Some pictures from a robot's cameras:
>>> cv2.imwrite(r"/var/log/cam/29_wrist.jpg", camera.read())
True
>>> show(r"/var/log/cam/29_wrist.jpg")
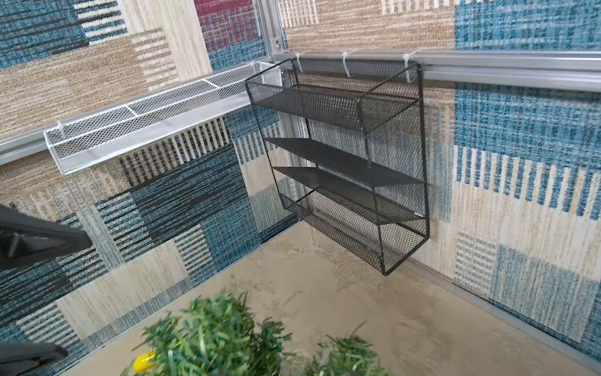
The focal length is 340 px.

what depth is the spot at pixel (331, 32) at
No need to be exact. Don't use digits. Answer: six hundred fifty-seven millimetres
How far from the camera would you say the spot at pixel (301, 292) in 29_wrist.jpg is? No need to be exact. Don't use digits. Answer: six hundred ninety-three millimetres
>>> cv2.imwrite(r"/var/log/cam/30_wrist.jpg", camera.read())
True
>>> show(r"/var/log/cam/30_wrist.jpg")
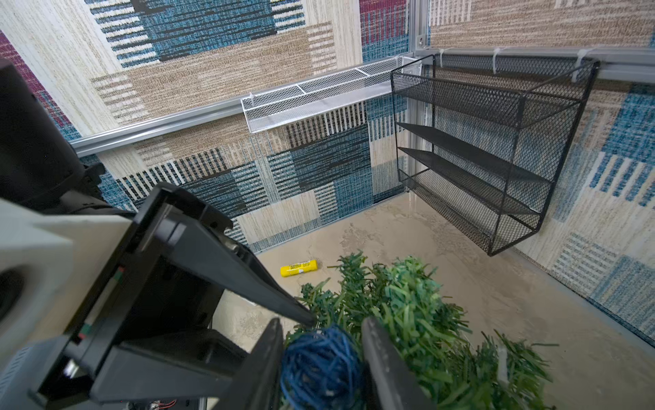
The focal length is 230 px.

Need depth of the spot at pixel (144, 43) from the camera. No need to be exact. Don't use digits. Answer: four hundred fifty-nine millimetres
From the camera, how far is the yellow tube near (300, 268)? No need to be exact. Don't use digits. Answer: six hundred sixteen millimetres
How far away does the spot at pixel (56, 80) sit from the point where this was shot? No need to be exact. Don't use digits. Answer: four hundred forty-three millimetres
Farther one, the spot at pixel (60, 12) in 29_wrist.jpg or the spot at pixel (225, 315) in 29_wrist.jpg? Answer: the spot at pixel (60, 12) in 29_wrist.jpg
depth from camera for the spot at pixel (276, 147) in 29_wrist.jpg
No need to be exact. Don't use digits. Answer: eight hundred ninety millimetres
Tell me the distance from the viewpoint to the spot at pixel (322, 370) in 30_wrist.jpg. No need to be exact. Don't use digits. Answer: eighty-eight millimetres
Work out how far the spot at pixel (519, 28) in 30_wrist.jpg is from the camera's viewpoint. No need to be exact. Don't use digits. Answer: four hundred fifteen millimetres
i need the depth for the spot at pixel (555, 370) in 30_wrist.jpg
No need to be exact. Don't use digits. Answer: three hundred seventy-one millimetres
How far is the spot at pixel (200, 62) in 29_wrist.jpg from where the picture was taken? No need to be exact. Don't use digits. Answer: seven hundred seventeen millimetres
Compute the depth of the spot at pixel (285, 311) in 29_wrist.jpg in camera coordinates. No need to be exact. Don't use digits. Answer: six hundred fifty-nine millimetres
